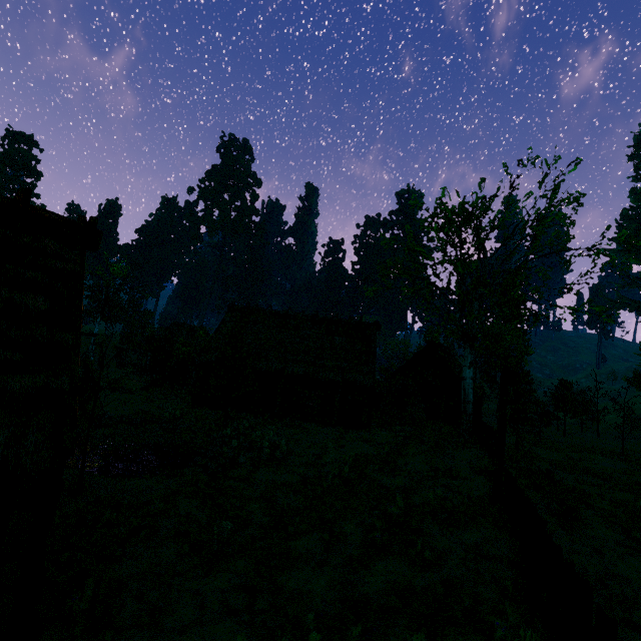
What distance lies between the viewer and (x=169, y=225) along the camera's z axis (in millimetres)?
78500

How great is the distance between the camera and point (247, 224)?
7488cm

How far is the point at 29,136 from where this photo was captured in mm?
55906

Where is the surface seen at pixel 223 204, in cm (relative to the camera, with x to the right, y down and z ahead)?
(-2177, -2606, 7219)

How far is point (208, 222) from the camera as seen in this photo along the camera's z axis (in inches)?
2721

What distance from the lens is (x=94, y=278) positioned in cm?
7406

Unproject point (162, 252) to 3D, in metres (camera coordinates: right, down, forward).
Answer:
(-37.96, -16.27, 77.12)

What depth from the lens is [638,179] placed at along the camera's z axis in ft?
214

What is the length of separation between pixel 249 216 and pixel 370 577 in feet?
247

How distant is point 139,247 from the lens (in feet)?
231

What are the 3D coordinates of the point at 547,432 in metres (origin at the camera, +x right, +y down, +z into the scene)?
(26.21, 12.90, 37.03)

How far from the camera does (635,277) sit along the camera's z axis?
66875 millimetres

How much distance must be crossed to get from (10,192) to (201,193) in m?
32.4

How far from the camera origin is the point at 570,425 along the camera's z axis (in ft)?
167
